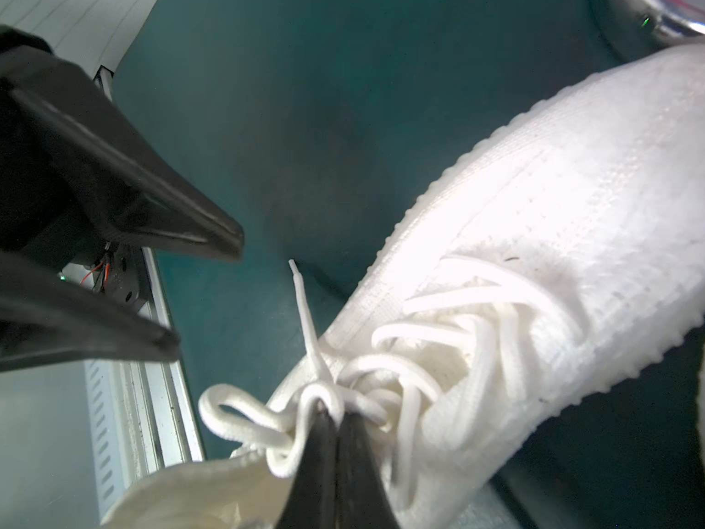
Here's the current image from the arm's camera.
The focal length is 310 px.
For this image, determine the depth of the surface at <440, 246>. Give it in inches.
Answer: 4.5 in from the camera.
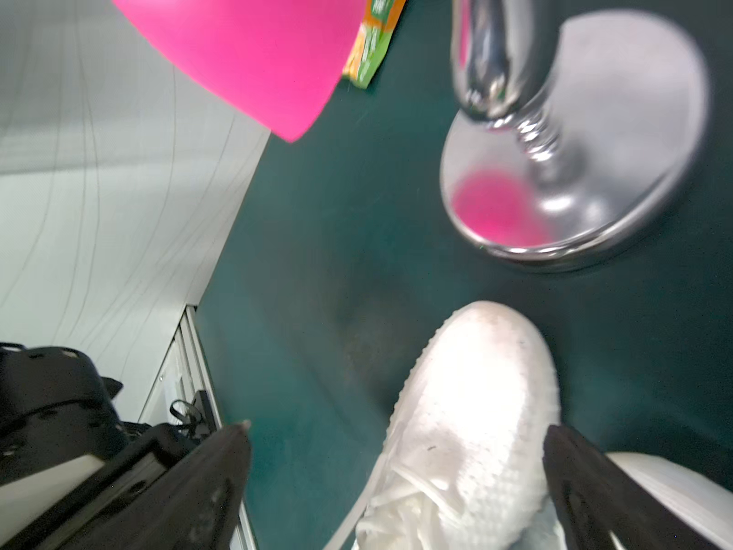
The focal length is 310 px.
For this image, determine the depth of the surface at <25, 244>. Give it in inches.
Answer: 19.4 in from the camera.
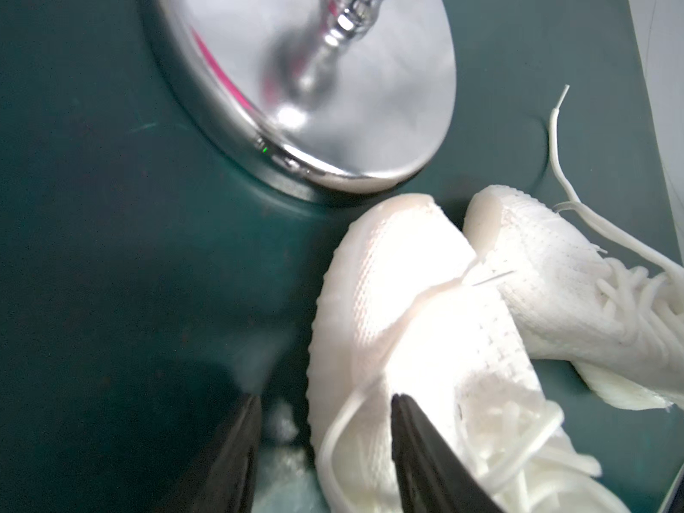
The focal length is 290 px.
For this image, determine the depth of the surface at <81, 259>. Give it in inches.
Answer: 3.1 in from the camera.
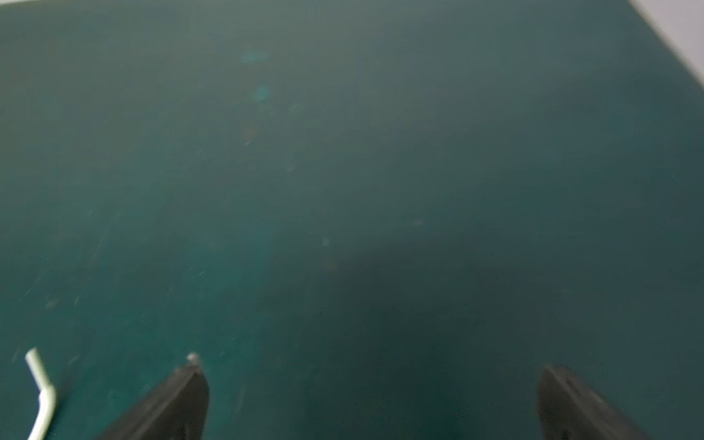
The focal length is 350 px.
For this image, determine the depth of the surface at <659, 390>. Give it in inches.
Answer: 6.1 in from the camera.
